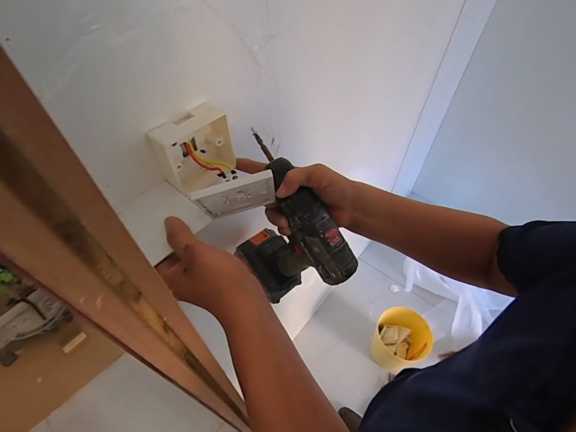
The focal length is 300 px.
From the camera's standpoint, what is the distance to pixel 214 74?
344mm

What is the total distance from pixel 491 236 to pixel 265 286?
0.344 metres

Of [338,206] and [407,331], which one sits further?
[407,331]

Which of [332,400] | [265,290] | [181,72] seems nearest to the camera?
[181,72]

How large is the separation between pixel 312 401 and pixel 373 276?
140.8 centimetres

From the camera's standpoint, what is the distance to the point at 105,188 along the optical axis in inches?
12.19

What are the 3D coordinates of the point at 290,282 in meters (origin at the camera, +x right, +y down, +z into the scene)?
(0.003, 0.111, 0.496)

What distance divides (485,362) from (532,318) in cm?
6.0

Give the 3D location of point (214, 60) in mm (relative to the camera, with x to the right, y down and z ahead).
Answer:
(-83, -177, 335)

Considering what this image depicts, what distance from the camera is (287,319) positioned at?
1.755 meters

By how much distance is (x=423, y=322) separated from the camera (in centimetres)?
127.0

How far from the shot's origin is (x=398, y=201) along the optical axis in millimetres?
406

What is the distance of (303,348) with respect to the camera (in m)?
1.382

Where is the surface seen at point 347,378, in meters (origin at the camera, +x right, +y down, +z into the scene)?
(0.271, 0.747, 1.356)

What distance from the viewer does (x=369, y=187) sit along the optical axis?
0.399 m

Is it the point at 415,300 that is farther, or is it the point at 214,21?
the point at 415,300

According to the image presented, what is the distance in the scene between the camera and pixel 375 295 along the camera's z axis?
62.53 inches

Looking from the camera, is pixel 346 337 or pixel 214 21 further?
pixel 346 337

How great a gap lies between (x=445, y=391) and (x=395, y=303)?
1.372m

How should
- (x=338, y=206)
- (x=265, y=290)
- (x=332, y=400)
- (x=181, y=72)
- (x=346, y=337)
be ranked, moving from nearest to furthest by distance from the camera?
(x=181, y=72), (x=338, y=206), (x=265, y=290), (x=332, y=400), (x=346, y=337)

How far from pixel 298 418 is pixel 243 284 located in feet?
0.415

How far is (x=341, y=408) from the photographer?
1.257 metres

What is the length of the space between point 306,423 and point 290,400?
2.2cm
